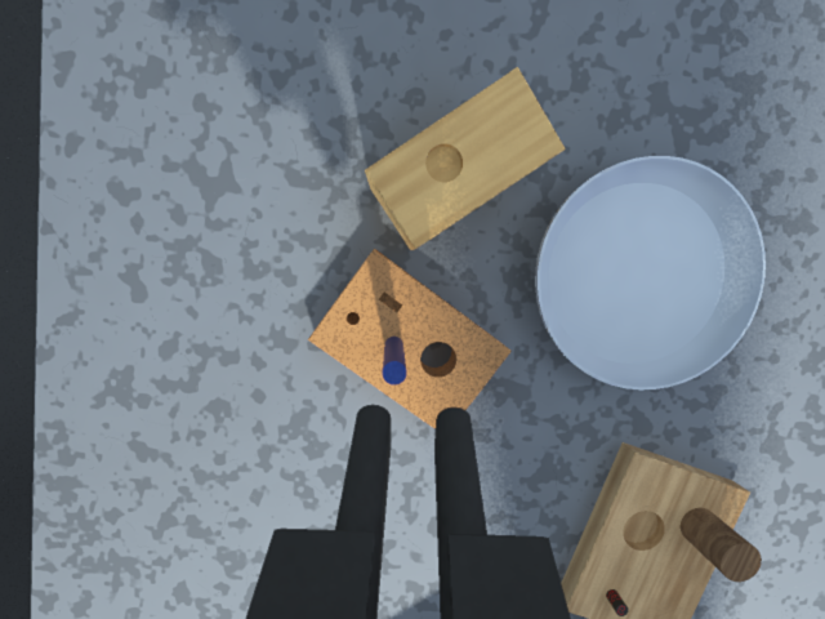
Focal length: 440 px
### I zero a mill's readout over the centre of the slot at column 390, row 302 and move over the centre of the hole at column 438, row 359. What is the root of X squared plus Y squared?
36 millimetres

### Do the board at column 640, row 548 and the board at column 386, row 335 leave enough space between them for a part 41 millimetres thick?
Yep

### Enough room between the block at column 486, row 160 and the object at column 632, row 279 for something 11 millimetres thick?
Yep

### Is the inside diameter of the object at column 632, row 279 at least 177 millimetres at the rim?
Nope

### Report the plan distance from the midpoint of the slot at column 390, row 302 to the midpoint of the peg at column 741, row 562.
204 millimetres

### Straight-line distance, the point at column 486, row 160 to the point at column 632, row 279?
109 millimetres

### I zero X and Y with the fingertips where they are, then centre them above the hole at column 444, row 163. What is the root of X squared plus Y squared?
88 millimetres

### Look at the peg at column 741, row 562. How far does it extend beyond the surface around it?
29 millimetres

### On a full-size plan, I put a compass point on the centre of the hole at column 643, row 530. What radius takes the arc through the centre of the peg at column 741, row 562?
30 millimetres

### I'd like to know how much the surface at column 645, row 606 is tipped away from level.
0°

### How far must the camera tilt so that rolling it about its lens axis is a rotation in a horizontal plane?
7°

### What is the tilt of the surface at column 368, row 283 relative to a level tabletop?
0°

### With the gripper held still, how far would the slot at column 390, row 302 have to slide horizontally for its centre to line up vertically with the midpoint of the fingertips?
30 millimetres

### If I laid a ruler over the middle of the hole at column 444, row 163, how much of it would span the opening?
15 millimetres

